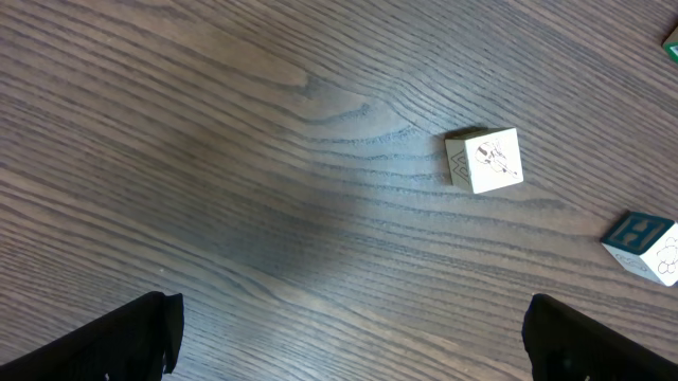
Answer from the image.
Q: lateral offset of the cube located at (639, 241) from the end effector's fingertips.
1) left: 0.191m
2) right: 0.191m
Answer: 2)
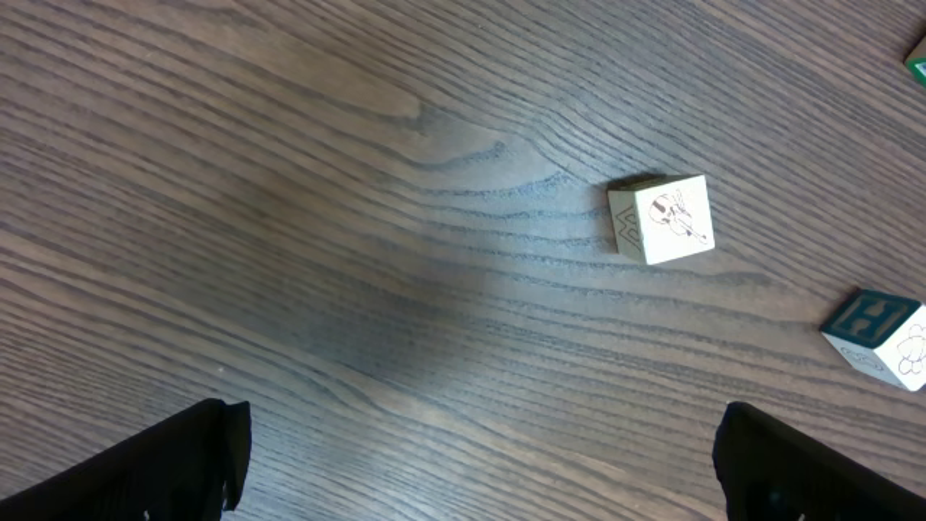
Q: lateral offset of the cube located at (660, 209) from the end effector's fingertips.
1) right: 0.079m
2) left: 0.079m
Answer: 1)
